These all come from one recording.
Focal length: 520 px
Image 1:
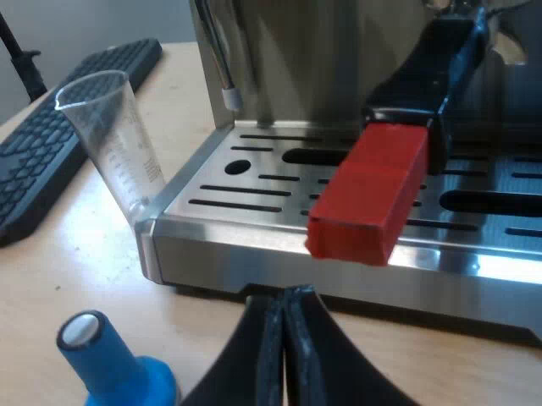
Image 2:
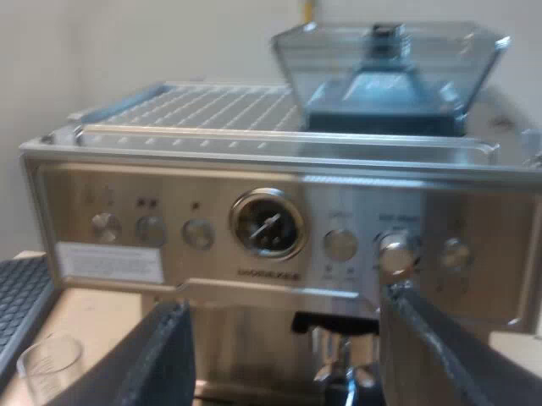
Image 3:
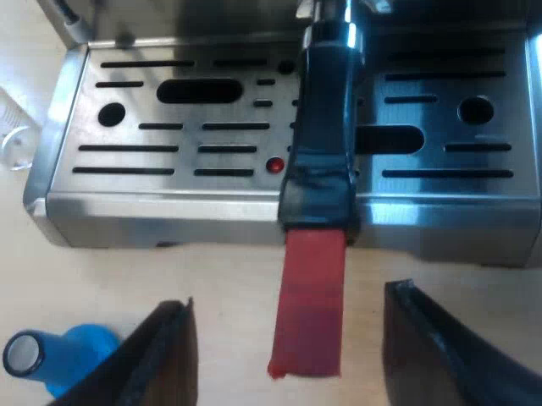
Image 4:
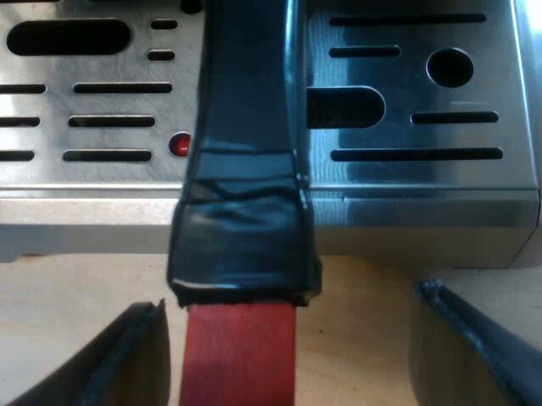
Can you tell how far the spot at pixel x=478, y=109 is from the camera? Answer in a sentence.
The depth is 21.0 cm.
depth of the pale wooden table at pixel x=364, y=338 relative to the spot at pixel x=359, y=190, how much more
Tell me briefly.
About 3.8 cm.
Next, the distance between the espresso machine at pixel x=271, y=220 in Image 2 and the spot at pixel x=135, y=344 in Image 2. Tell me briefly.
Close to 19.6 cm.
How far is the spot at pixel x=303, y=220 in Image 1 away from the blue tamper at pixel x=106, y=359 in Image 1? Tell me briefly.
Roughly 12.6 cm in a straight line.
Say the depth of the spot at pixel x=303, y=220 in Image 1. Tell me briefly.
About 29.7 cm from the camera.
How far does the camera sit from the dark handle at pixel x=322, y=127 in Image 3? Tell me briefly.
Roughly 18.0 cm.
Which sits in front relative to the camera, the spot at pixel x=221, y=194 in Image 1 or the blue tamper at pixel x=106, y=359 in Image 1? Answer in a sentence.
The nearer one is the blue tamper at pixel x=106, y=359 in Image 1.
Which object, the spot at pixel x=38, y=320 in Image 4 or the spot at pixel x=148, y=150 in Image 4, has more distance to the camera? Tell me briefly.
Farther: the spot at pixel x=38, y=320 in Image 4
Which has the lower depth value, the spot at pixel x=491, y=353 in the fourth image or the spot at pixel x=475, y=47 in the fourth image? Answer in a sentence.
It's the spot at pixel x=491, y=353 in the fourth image.
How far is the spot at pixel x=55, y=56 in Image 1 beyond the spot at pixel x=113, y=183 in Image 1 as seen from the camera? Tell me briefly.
117.2 cm.
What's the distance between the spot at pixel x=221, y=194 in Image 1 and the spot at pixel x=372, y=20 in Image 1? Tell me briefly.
Around 14.1 cm, point to point.
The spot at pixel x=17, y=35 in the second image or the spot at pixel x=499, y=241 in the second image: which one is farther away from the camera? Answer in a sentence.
The spot at pixel x=17, y=35 in the second image is further away.
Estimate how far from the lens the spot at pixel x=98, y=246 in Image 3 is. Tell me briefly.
Depth: 34.2 cm.
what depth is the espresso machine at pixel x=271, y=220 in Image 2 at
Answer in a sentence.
It's 29.7 cm away.
